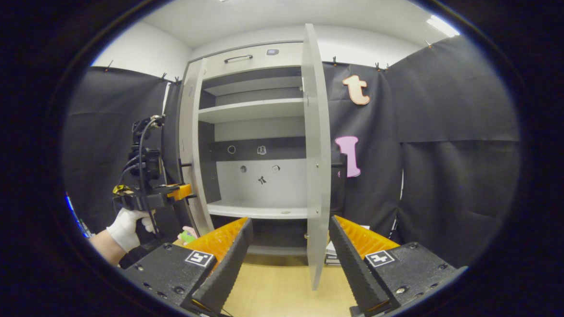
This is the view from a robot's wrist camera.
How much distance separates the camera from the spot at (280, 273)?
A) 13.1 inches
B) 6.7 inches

A

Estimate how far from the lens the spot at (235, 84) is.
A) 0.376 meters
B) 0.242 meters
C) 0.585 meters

A

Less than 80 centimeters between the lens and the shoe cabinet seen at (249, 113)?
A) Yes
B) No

A

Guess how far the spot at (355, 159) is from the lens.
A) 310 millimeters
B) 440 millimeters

B

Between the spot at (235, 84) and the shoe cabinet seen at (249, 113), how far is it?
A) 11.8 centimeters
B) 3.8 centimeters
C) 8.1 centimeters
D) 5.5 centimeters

A

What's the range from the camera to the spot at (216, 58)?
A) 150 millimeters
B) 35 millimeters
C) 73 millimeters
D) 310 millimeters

D

